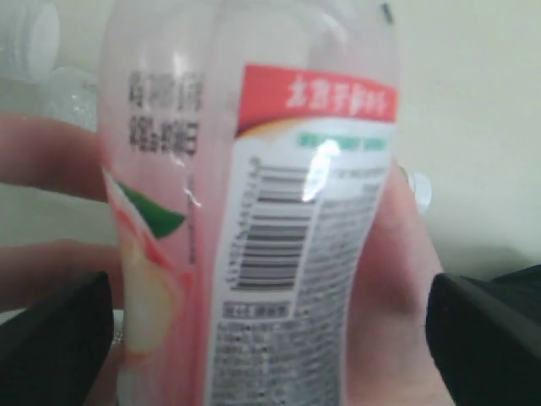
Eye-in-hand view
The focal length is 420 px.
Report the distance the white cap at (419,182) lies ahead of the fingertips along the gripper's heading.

About 127 millimeters.

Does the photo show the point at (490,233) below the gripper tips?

No.

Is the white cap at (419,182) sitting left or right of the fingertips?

Right.

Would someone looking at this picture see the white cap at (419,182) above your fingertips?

Yes.

